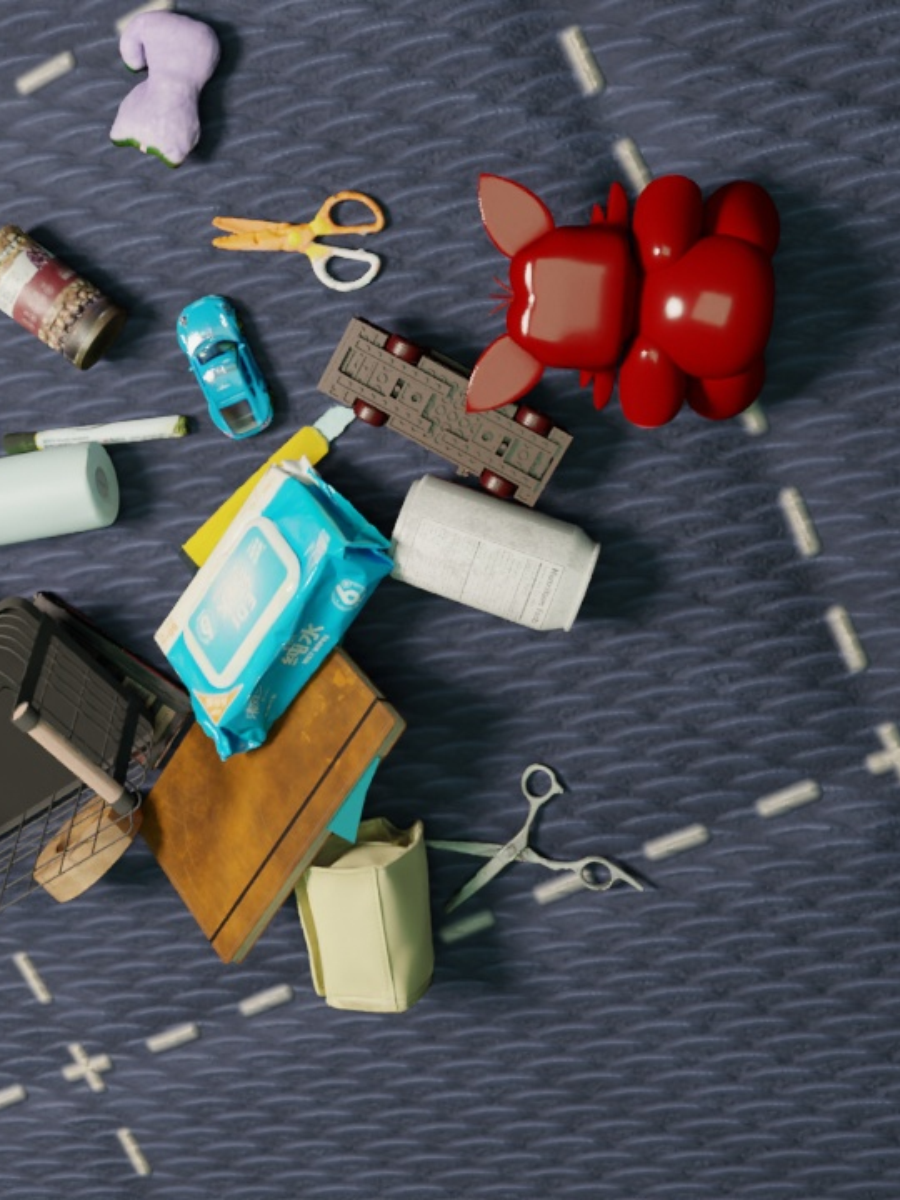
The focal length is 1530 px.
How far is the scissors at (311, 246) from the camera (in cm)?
108.8
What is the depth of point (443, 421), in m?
1.034
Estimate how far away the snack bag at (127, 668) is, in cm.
120.0
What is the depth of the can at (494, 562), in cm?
107.4
